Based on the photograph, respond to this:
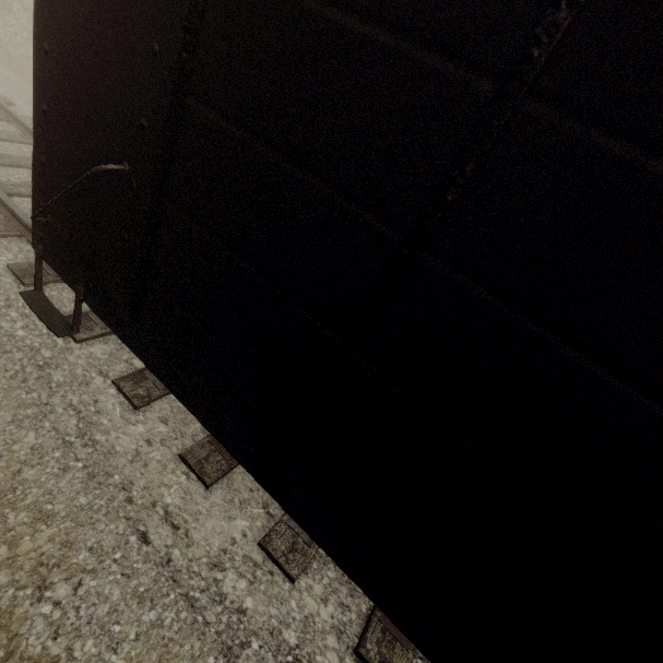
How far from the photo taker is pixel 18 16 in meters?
10.7

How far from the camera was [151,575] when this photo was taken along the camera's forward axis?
2576 mm

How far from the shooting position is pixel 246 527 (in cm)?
299

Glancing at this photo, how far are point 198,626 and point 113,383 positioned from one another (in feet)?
7.23

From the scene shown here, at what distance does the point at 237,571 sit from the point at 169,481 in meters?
0.92

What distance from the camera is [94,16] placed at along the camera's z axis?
1.75 metres

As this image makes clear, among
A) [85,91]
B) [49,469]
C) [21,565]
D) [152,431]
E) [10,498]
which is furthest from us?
[152,431]

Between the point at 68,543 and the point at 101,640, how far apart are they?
675mm

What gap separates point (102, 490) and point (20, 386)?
4.31 ft

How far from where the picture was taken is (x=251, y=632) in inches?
99.4

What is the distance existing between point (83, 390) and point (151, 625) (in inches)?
80.1

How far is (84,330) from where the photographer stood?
3709mm

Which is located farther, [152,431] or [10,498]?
[152,431]

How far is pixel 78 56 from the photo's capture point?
1891 millimetres

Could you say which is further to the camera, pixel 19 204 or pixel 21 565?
pixel 19 204

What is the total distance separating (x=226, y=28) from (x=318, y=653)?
3769mm

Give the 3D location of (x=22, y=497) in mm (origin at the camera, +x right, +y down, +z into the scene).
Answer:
(-2297, 1230, 2566)

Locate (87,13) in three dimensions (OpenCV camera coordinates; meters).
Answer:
(-1.27, -1.65, 1.77)

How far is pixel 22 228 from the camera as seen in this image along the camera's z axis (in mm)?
4451

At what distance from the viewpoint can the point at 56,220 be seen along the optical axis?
247 cm

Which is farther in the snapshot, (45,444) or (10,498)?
(45,444)

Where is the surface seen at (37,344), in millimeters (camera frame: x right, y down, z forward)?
(-2929, 129, 3423)

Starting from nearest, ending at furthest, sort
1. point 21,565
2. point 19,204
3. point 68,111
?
1. point 68,111
2. point 21,565
3. point 19,204
